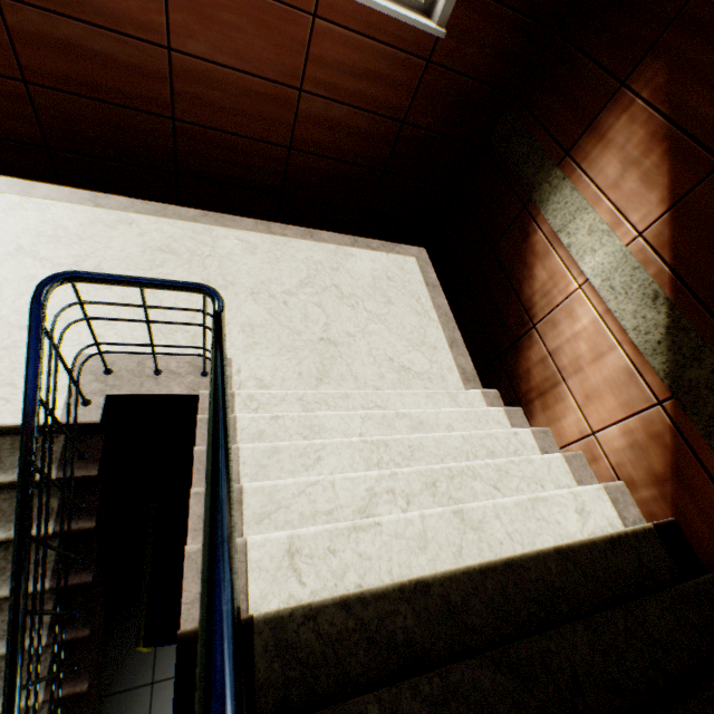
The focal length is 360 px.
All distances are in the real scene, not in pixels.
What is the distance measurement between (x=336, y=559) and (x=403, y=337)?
8.23 feet

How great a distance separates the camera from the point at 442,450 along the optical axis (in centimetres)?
251

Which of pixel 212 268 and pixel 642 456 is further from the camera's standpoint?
pixel 212 268

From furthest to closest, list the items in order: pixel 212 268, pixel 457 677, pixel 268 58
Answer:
1. pixel 212 268
2. pixel 268 58
3. pixel 457 677

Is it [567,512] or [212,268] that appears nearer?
[567,512]

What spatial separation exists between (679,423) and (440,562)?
1.71 meters

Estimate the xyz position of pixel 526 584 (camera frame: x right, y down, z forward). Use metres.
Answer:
(0.77, 1.04, 1.63)

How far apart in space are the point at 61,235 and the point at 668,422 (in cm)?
476

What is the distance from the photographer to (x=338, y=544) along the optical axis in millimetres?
1622

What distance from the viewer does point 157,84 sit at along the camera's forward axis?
9.35 ft

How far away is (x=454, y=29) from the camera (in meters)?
2.90

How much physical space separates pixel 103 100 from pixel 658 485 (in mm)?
4921

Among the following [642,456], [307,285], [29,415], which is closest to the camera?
[29,415]

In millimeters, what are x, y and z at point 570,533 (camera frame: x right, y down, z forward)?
(1237, 1024, 2066)

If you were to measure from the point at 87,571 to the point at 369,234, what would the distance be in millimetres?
4121

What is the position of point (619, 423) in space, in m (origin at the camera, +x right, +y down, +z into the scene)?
(1.82, 0.46, 2.47)

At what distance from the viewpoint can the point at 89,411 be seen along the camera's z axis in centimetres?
238

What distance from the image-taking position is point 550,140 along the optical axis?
3.06 metres

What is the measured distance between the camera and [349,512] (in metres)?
1.89

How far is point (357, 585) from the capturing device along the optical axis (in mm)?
1559

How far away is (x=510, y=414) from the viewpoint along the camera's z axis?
3.17 meters

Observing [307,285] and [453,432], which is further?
[307,285]

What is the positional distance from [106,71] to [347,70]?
187 centimetres
